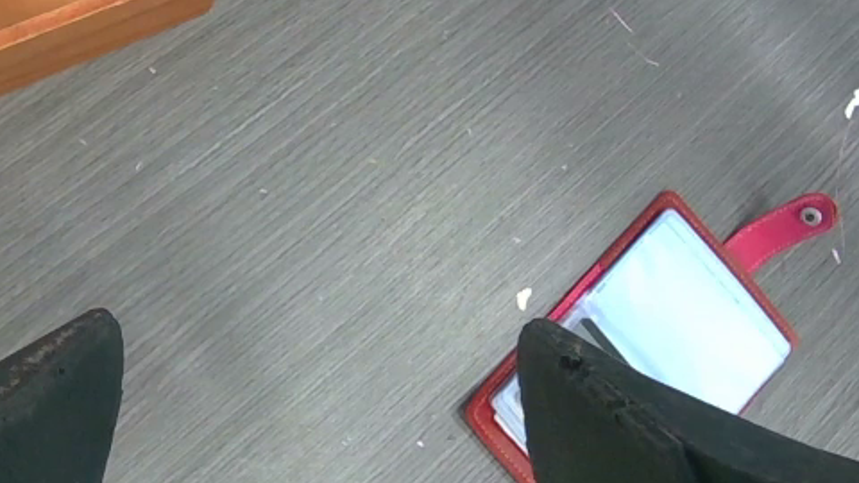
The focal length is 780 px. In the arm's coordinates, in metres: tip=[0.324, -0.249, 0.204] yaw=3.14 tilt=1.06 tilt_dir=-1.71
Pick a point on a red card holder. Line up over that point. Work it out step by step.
Red card holder: at (795, 220)
Spot straight below the gripper: (221, 349)
Offset right in the image: about 0.278 m
Offset up in the image: about 0.062 m
Image right, in the arm's axes = (cos(yaw), sin(yaw)) = (cos(3.14), sin(3.14)) = (-1.000, 0.002)
Image up, in the arm's axes = (-sin(yaw), cos(yaw)) = (-0.002, -1.000)
Move = offset right * image right + offset up * image up = 0.278 * (-1.000, 0.002) + 0.062 * (-0.002, -1.000) = (-0.278, -0.061) m
New position = tip + move = (0.324, -0.249) + (-0.278, -0.061) = (0.046, -0.310) m
Distance to move = sqrt((-0.278)^2 + (-0.061)^2) = 0.285 m
Already lined up (within 0.02 m)? 0.285 >= 0.02, so no
